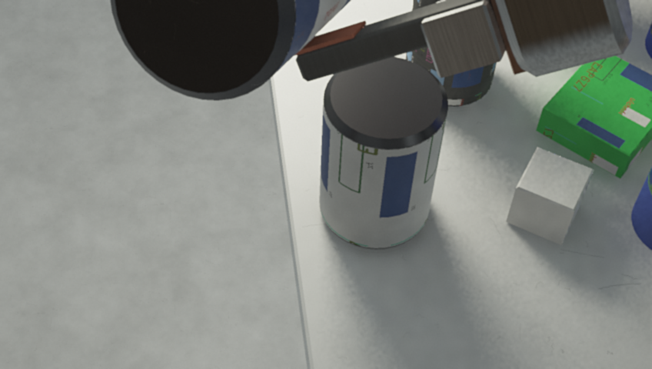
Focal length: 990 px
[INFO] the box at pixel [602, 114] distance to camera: 69 cm
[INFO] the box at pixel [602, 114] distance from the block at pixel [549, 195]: 10 cm
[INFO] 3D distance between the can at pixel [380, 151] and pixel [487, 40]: 22 cm
